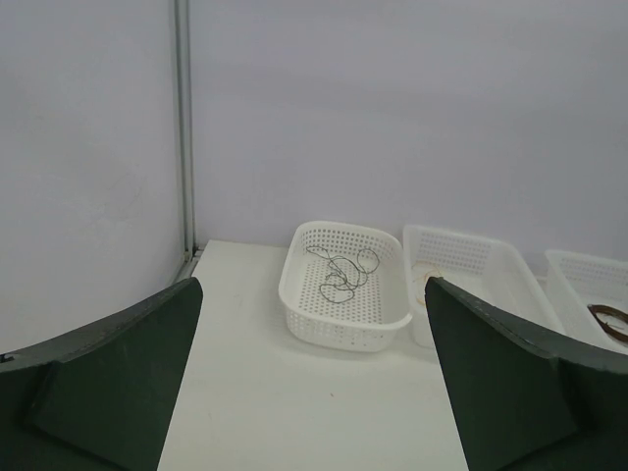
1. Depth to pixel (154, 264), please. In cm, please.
Close to 76.6 centimeters.
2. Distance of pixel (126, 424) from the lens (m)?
Roughly 0.092 meters.
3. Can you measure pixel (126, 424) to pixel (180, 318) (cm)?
4.0 centimeters or so.
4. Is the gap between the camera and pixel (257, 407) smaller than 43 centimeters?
No
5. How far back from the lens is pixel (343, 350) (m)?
About 0.684 meters from the camera.
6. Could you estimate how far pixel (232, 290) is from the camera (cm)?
Approximately 79.7 centimeters.
